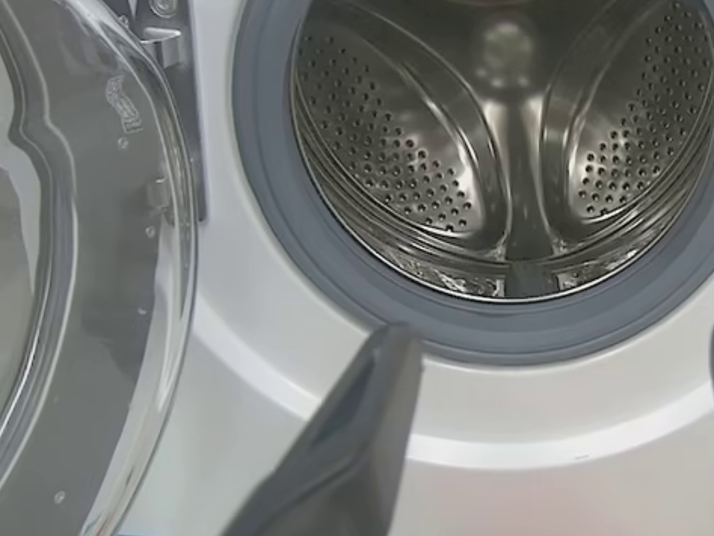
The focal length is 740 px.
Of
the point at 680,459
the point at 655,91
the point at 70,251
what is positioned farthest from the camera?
the point at 655,91

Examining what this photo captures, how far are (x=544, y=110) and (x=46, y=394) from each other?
59.8cm

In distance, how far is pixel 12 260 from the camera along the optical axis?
377 millimetres

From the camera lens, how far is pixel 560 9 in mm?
763

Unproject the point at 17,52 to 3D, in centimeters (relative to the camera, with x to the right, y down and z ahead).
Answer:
(-13.3, -8.8, 34.5)

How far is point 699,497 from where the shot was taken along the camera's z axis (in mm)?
544

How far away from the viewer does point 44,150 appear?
1.211ft

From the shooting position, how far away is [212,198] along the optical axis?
0.528 metres

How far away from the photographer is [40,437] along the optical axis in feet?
1.312

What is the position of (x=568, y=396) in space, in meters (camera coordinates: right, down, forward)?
(0.162, 0.101, 0.548)

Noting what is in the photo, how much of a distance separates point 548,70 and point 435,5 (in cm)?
14.0

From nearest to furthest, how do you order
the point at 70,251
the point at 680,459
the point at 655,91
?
the point at 70,251
the point at 680,459
the point at 655,91

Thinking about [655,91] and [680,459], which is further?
[655,91]

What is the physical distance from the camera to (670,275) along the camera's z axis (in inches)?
19.41

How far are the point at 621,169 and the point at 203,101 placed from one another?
1.678 feet

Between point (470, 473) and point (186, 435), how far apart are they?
0.210 m

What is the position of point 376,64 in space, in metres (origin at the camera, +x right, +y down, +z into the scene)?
(0.026, -0.225, 0.843)

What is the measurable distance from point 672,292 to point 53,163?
381 mm

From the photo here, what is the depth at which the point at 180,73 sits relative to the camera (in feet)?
1.610

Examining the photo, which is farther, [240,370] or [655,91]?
[655,91]

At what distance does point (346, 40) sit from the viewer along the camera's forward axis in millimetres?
841

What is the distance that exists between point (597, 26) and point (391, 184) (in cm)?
29.9

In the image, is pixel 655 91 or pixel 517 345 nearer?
pixel 517 345
